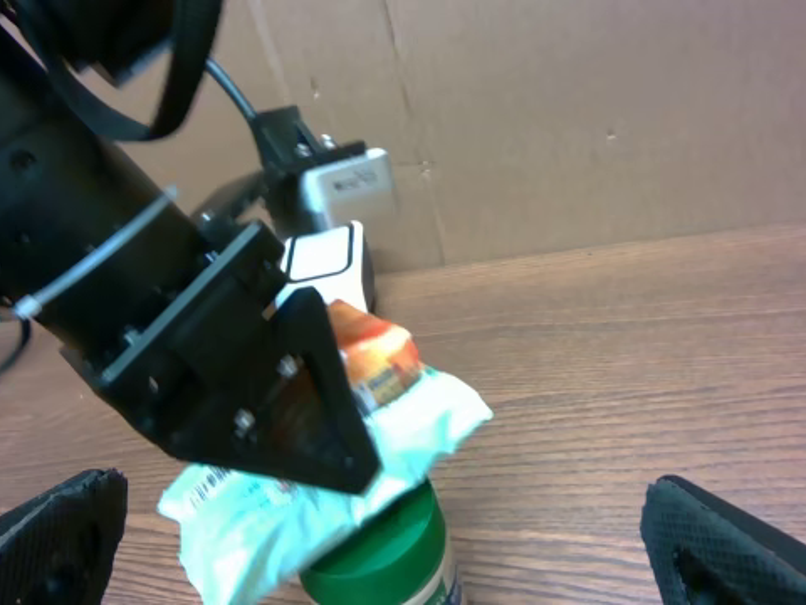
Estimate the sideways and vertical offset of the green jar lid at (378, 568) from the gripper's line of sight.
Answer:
0.3cm to the left / 9.5cm down
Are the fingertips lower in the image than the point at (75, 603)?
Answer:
no
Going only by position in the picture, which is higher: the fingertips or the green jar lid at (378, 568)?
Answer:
the fingertips
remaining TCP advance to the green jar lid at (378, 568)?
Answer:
roughly 6.3cm
